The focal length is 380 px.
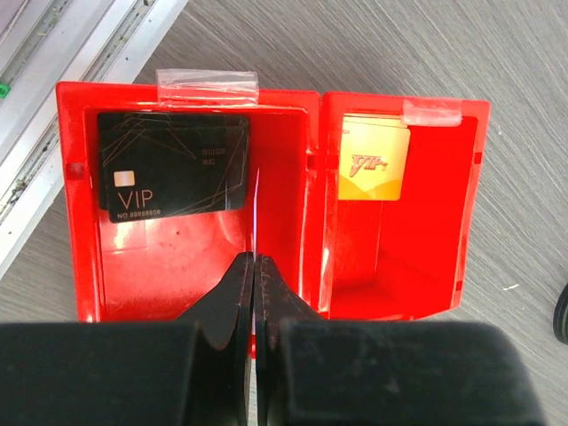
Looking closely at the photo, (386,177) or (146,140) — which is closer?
(146,140)

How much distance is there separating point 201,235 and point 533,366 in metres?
0.470

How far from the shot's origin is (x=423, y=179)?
28.3 centimetres

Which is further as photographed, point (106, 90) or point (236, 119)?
point (236, 119)

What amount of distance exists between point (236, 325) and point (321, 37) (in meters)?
0.241

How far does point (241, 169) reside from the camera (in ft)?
0.815

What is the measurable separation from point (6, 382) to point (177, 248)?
0.235 meters

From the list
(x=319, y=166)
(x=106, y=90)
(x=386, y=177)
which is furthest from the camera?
(x=386, y=177)

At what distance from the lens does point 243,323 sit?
8.3cm

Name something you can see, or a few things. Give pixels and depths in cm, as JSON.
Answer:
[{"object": "black VIP card", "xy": [171, 166], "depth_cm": 22.7}, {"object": "red tray", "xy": [69, 177], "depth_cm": 15.4}, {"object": "yellow-orange card", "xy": [372, 161], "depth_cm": 28.1}]

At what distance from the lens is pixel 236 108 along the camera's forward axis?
175mm

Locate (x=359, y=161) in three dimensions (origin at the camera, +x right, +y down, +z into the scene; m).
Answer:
(0.053, -0.036, 0.276)

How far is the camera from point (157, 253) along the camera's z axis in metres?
0.253

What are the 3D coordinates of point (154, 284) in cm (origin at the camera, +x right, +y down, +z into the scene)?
(-8.9, 4.9, 25.8)

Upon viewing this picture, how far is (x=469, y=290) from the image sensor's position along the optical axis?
0.404m

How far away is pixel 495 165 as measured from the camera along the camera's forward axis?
376mm

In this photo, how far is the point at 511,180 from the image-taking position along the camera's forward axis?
391 mm

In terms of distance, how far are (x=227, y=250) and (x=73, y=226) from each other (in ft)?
0.419
